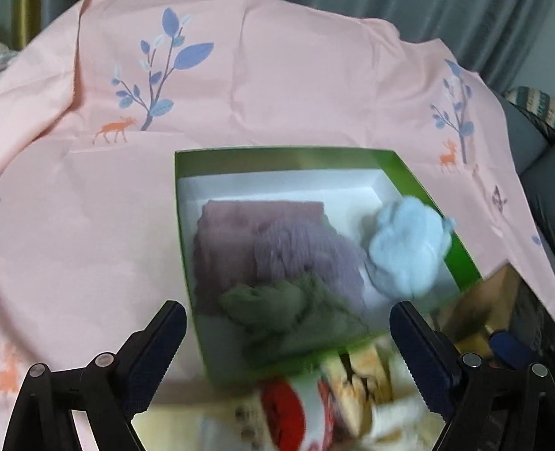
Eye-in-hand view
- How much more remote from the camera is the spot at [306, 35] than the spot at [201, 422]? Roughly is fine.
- 25 cm
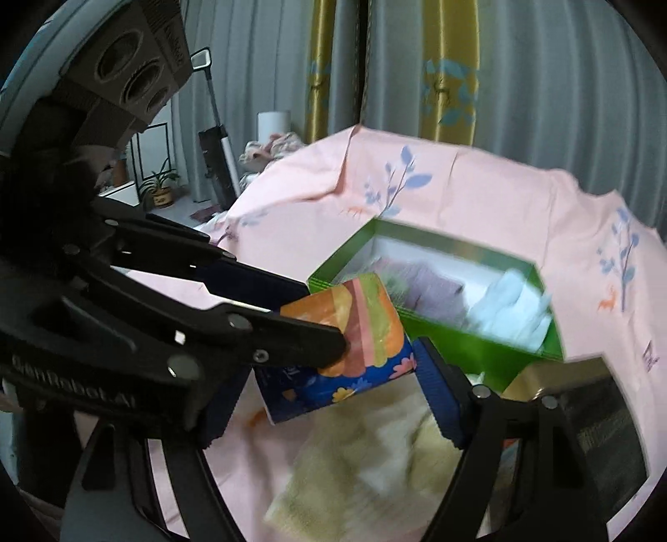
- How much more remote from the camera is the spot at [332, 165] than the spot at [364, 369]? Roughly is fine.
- 53 cm
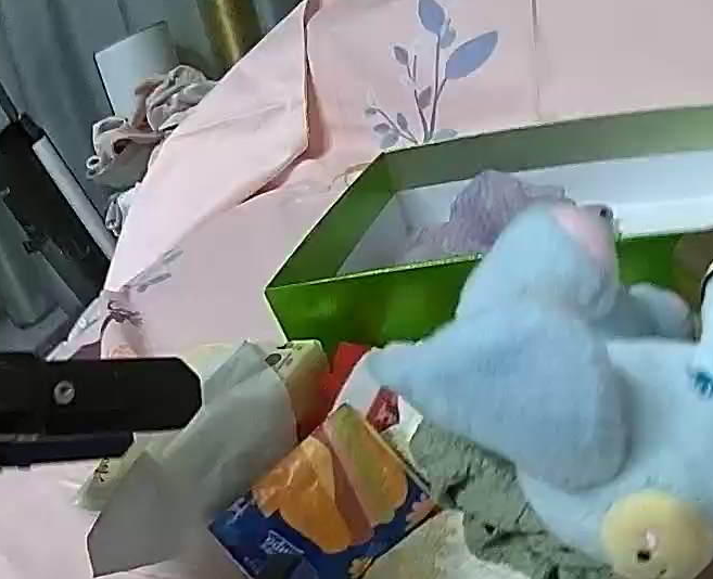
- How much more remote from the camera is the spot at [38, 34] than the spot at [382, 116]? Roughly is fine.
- 82 cm
